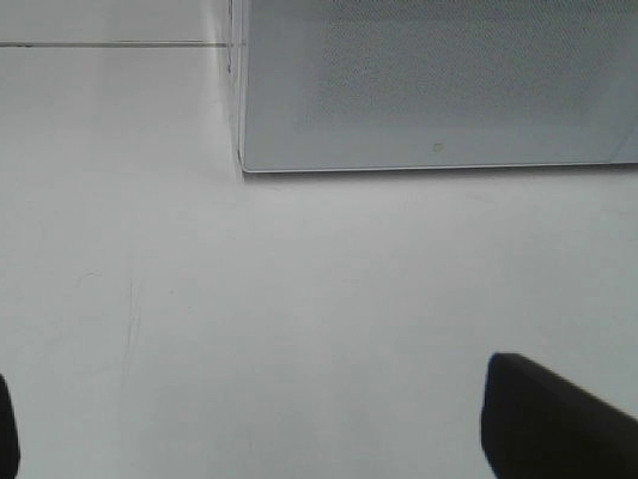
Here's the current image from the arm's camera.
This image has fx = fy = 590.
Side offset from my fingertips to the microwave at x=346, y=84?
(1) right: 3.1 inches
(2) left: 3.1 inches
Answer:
1
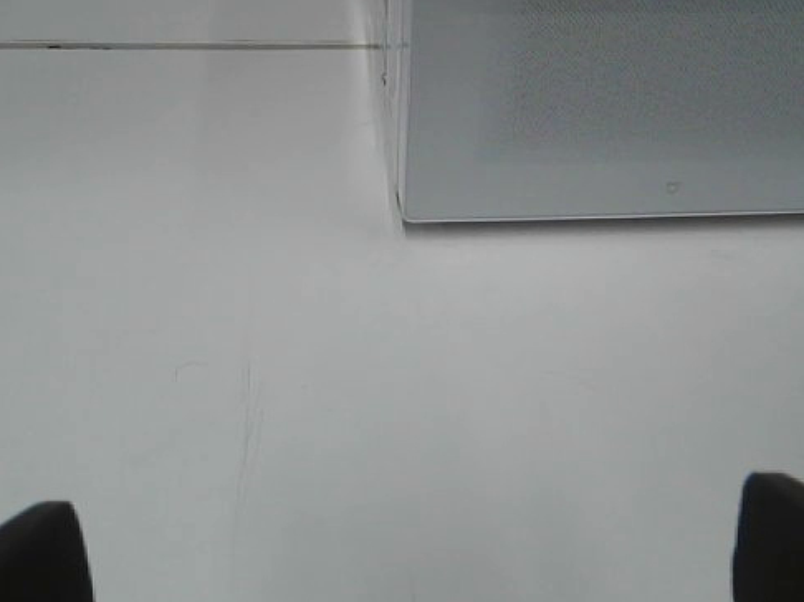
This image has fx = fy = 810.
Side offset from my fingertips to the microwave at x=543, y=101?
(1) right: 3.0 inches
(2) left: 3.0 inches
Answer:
1
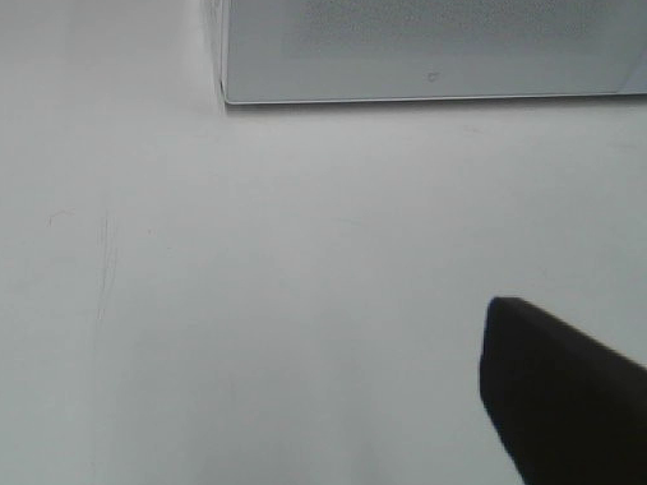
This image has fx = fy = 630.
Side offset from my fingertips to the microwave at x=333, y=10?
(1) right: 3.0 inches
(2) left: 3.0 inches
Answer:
1
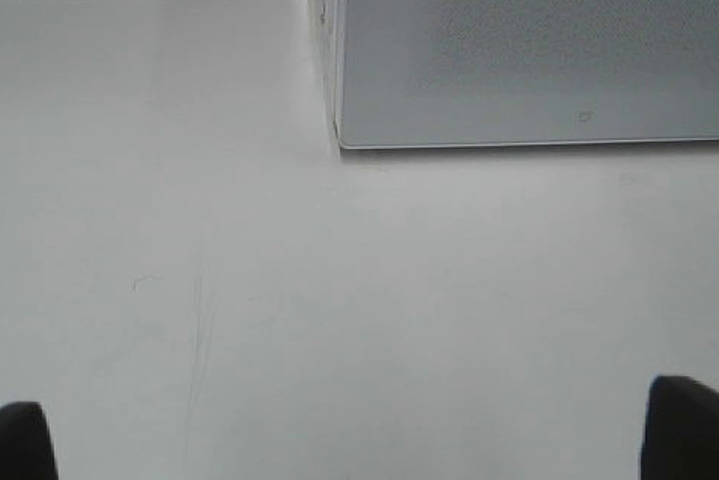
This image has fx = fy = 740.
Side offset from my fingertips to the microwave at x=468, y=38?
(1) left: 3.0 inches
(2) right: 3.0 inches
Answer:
2
